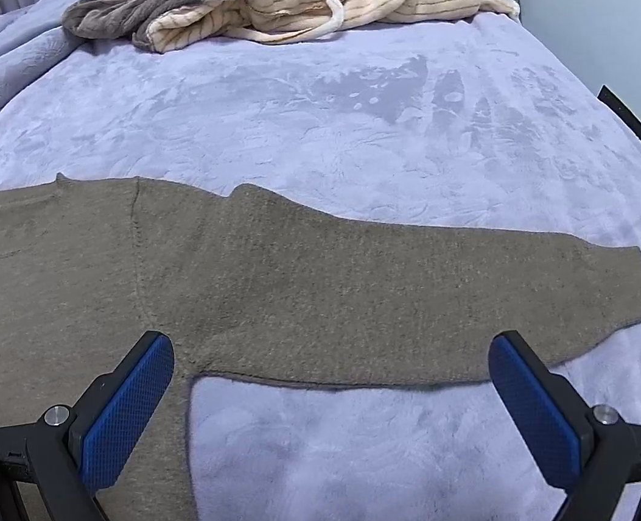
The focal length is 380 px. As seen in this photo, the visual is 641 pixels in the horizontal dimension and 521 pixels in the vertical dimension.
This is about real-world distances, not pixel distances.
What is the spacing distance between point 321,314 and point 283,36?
41.0cm

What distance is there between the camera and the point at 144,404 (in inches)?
3.44

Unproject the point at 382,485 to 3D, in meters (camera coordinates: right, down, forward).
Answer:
(0.035, 0.131, 0.188)

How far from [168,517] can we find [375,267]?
0.223m

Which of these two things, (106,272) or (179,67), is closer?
(106,272)

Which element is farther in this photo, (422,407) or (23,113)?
(23,113)

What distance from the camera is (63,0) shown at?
677 millimetres

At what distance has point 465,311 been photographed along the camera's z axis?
25.0 cm

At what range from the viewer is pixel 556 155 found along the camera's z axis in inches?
13.22

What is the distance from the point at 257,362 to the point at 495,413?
0.157 metres

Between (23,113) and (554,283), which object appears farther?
(23,113)

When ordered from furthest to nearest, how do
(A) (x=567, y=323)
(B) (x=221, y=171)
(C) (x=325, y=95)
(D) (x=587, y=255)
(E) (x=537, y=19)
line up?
(E) (x=537, y=19) → (C) (x=325, y=95) → (B) (x=221, y=171) → (D) (x=587, y=255) → (A) (x=567, y=323)

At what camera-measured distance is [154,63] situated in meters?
0.443

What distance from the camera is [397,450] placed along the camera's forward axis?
0.662ft

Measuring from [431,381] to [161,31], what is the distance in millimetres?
556

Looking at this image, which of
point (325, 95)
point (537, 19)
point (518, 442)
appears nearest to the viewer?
point (518, 442)

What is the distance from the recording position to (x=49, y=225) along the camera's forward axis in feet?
0.963

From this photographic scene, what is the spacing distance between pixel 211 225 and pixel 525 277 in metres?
0.249

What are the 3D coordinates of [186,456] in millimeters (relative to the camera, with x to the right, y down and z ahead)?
(-80, 119, 194)

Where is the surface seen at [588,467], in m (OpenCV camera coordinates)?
(0.051, 0.042, 0.051)

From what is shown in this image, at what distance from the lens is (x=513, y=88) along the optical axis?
1.323ft

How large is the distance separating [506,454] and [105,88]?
59.8 centimetres

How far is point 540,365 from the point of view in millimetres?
82
